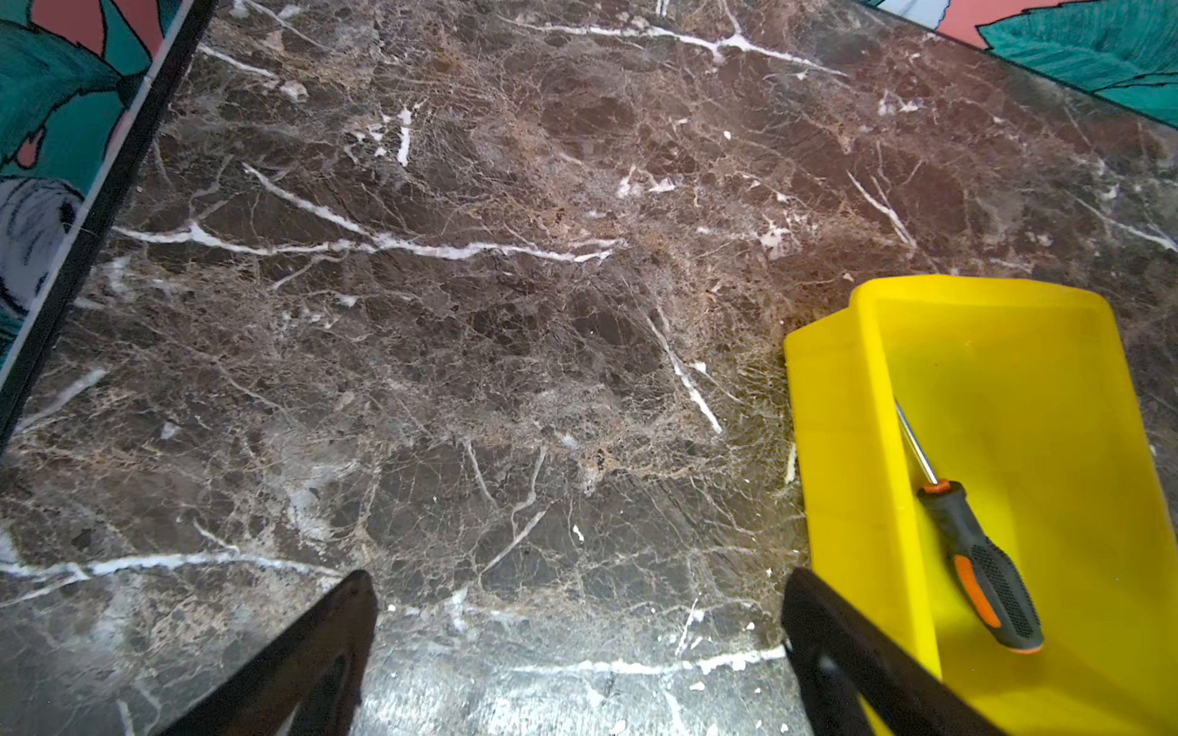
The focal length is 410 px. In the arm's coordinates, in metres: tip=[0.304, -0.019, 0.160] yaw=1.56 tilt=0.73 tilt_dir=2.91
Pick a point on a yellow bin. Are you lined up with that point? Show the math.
Yellow bin: at (1000, 359)
Spot straight below the gripper: (523, 518)
Error right in the image ≈ 0.326 m
Error up in the image ≈ 0.092 m
Image right, in the arm's axes = (cos(yaw), sin(yaw)) = (cos(1.56), sin(1.56)) = (0.011, 1.000)
Image up, in the arm's axes = (-sin(yaw), cos(yaw)) = (-1.000, 0.011)
Move = error right × image right + error up × image up = 0.326 × (0.011, 1.000) + 0.092 × (-1.000, 0.011) = (-0.088, 0.327) m
Goal = tip + move = (0.304, -0.019) + (-0.088, 0.327) = (0.216, 0.308) m
Distance to move = √((-0.088)² + 0.327²) = 0.339 m
Lined up (within 0.02 m)? 0.339 ≥ 0.02, so no
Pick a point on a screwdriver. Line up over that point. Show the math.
Screwdriver: at (996, 591)
Spot straight below the gripper: (523, 518)
Error right in the image ≈ 0.283 m
Error up in the image ≈ -0.044 m
Image right, in the arm's axes = (cos(yaw), sin(yaw)) = (cos(1.56), sin(1.56)) = (0.011, 1.000)
Image up, in the arm's axes = (-sin(yaw), cos(yaw)) = (-1.000, 0.011)
Move = error right × image right + error up × image up = 0.283 × (0.011, 1.000) + (-0.044) × (-1.000, 0.011) = (0.047, 0.283) m
Goal = tip + move = (0.304, -0.019) + (0.047, 0.283) = (0.351, 0.264) m
Distance to move = √(0.047² + 0.283²) = 0.287 m
Lined up before the move (within 0.02 m)? 0.287 ≥ 0.02, so no
